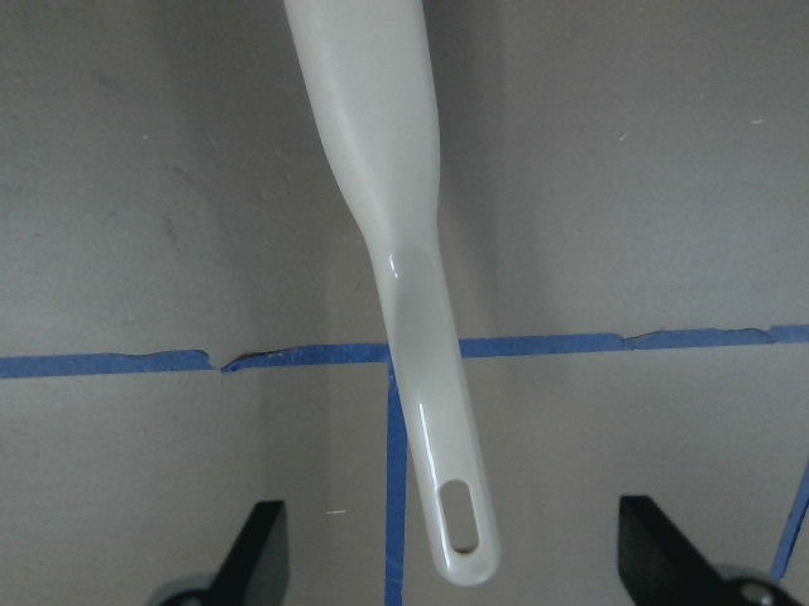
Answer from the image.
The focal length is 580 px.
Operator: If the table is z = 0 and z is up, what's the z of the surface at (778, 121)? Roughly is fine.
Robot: 0 cm
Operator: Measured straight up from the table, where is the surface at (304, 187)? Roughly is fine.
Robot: 0 cm
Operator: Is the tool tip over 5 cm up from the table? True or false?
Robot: true
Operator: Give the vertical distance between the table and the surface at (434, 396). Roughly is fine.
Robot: 7 cm
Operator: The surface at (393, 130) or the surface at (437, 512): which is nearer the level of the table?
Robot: the surface at (393, 130)
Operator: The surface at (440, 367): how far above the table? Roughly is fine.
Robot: 7 cm
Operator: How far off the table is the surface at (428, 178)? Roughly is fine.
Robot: 5 cm
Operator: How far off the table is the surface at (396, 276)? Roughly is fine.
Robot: 6 cm
